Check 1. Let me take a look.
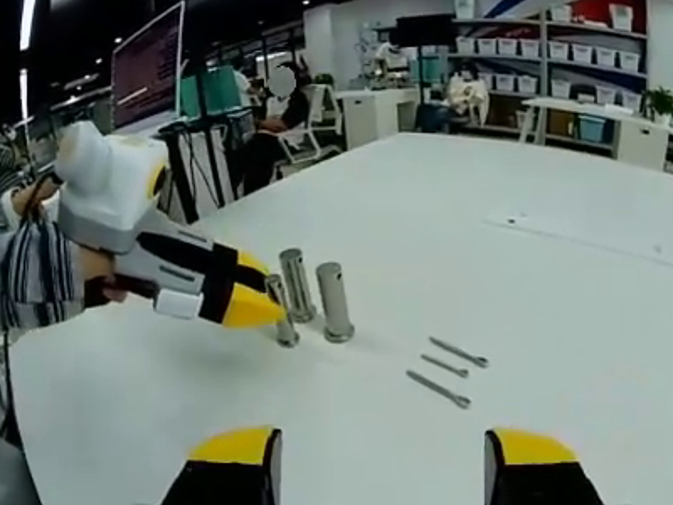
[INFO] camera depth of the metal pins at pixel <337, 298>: 27 cm.
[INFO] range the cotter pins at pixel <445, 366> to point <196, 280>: 19 cm.
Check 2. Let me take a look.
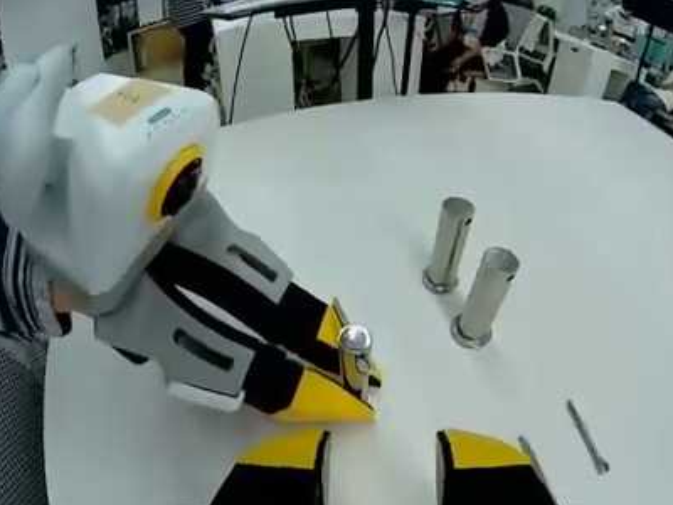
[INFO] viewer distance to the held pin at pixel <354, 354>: 13 cm.
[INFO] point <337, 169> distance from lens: 35 cm.
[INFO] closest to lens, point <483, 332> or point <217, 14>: Point <483, 332>.
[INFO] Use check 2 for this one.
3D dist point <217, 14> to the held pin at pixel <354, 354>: 52 cm.
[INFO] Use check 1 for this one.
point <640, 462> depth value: 13 cm.
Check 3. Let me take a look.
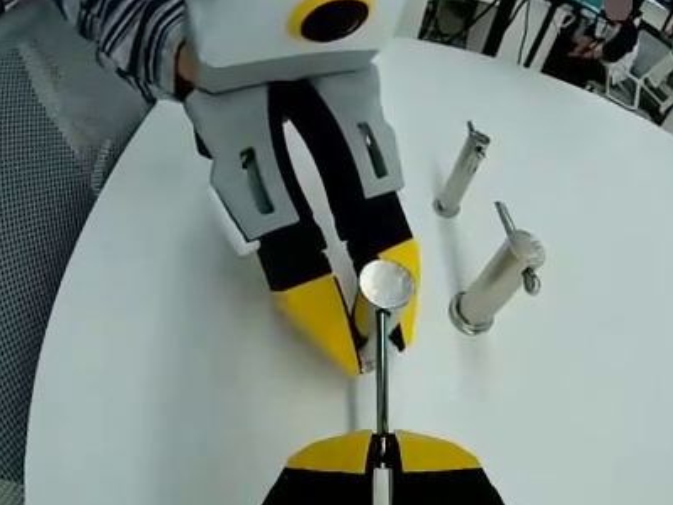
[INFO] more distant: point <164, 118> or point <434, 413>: Point <164, 118>.
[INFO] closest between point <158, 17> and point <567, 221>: Point <158, 17>.
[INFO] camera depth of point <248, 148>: 13 cm.
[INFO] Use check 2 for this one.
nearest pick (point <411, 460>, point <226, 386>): Point <226, 386>.
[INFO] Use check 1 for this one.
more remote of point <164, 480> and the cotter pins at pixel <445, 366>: The cotter pins at pixel <445, 366>.
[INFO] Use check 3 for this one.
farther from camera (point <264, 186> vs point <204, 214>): Point <204, 214>.
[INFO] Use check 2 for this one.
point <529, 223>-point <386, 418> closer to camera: Point <386, 418>.
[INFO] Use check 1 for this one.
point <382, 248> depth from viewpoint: 42 cm.
